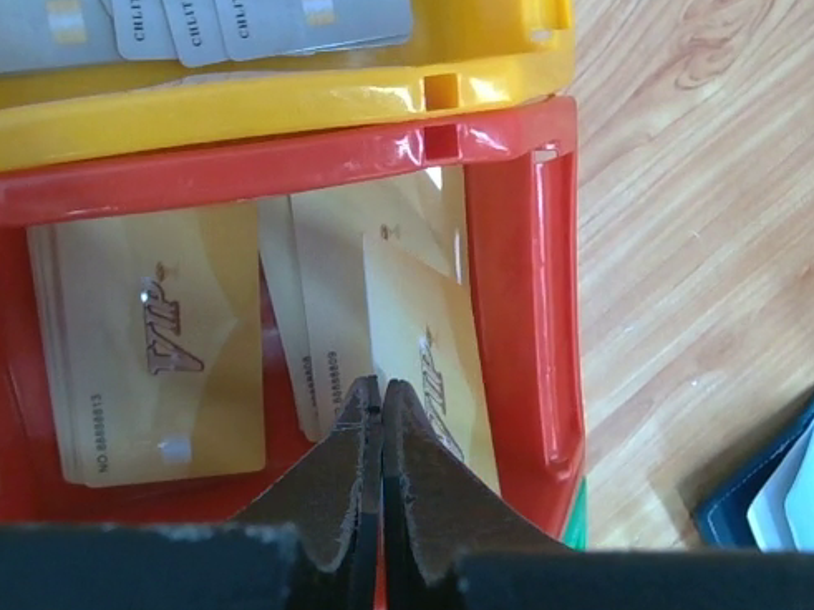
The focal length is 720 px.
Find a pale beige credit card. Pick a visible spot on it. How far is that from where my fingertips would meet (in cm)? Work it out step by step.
Where the fingertips would meet: pixel (382, 394), depth ≈ 14.9 cm
Pale beige credit card: pixel (155, 352), depth ≈ 20.7 cm
Ahead = object depth - fingertip depth = 20.7 - 14.9 = 5.8 cm
Right of the fingertips ≈ -6.6 cm
Down from the fingertips ≈ -0.5 cm
Distance = sqrt(ahead^2 + right^2 + down^2) = sqrt(5.8^2 + (-6.6)^2 + (-0.5)^2) = 8.8 cm
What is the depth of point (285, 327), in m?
0.221
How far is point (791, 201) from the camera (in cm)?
26.7
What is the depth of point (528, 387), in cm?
21.3
